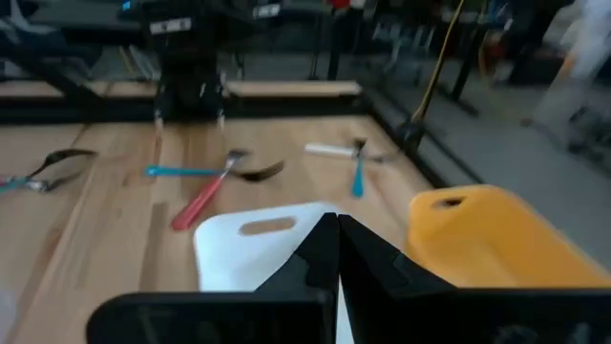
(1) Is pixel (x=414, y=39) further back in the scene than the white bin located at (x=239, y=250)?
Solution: Yes
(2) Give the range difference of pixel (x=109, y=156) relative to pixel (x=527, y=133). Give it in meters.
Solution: -2.33 metres
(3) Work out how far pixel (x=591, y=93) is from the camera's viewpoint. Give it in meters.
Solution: 3.91 metres
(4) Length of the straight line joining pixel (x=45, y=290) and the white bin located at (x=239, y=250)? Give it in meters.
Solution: 0.19 metres
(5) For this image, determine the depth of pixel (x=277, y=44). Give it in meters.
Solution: 3.57 metres
